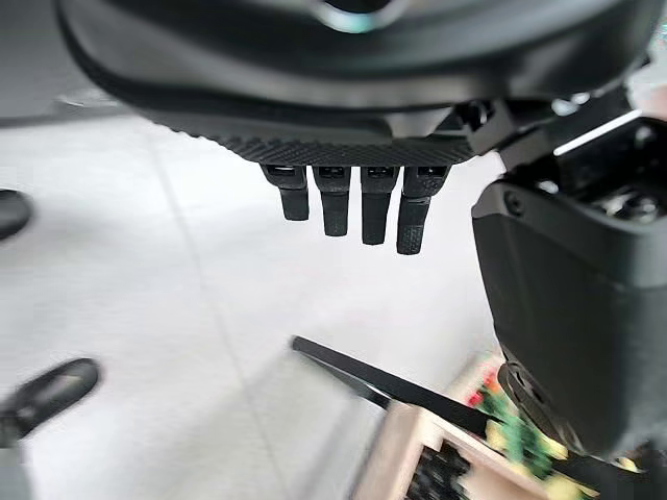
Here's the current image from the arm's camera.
How far does the point at (516, 113) lie from the point of view of this shot? [cm]
5.6cm.
Distance from the point at (516, 113) to the point at (530, 431)? [cm]
40.7cm.
Please determine whether the point at (530, 431) is closer to the camera than the point at (207, 395). Yes or no?
Yes.
